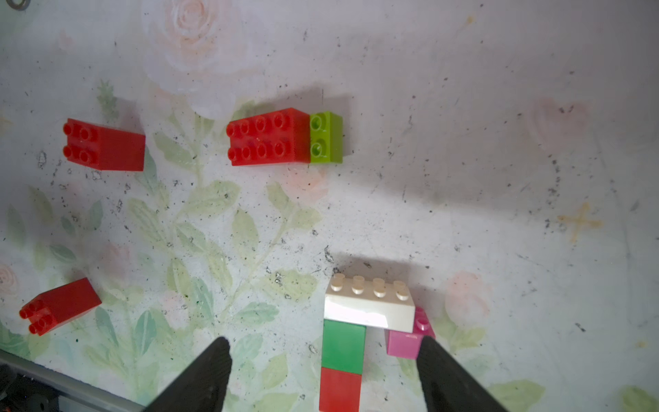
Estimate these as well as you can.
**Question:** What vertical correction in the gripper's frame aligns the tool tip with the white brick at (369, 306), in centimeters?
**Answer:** The up/down move of the end effector in its own frame that lines it up with the white brick at (369, 306) is 4.0 cm down.

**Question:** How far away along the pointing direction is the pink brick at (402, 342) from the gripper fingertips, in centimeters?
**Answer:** 4.7 cm forward.

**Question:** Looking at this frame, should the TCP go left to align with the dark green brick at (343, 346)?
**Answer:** no

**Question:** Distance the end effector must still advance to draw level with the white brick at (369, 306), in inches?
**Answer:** 2.3 in or so.

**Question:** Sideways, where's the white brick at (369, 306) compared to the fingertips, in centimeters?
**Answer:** For the white brick at (369, 306): 3.1 cm to the right.

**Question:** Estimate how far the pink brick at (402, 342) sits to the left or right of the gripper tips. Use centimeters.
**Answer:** My estimate is 5.6 cm to the right.

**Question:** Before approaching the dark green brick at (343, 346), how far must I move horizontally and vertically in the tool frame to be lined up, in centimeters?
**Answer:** In gripper coordinates, pointing the fingers straight at the dark green brick at (343, 346) calls for a shift of 1.4 cm to the right and 7.2 cm down.

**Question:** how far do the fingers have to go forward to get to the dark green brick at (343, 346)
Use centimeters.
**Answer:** Approximately 5.2 cm.

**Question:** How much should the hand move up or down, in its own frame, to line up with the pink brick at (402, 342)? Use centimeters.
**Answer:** The up/down move of the end effector in its own frame that lines it up with the pink brick at (402, 342) is 6.2 cm down.

